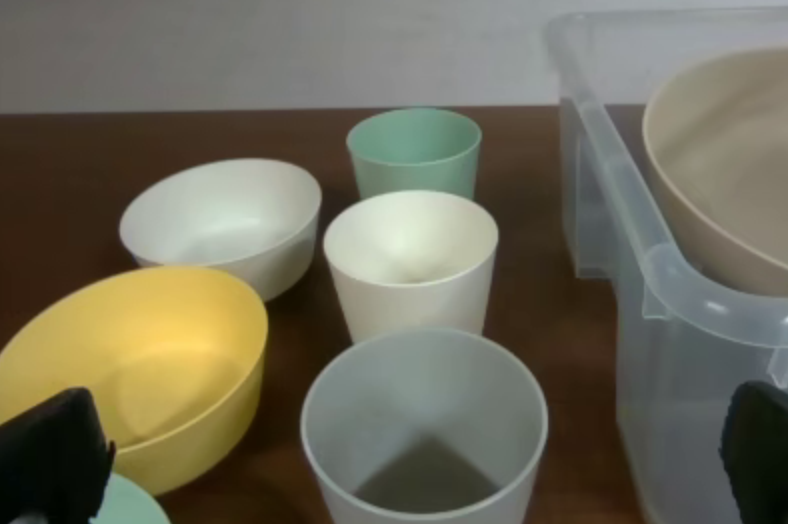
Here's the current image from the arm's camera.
Moving the bowl @ column 151, row 339 toward the green cup @ column 413, row 147: up or down, as seen in the picture?
[a] up
[b] down
a

When the green cup @ column 413, row 147 is moved to the bowl @ column 151, row 339, does it go right or left in the photo?
[a] left
[b] right
a

which way does the white cup @ column 409, row 243 need to move to get to the bowl @ column 151, row 339? left or right?
[a] left
[b] right
a

relative to the white cup @ column 409, row 243, is the bowl @ column 151, row 339 down or up in the photo
[a] down
[b] up
a

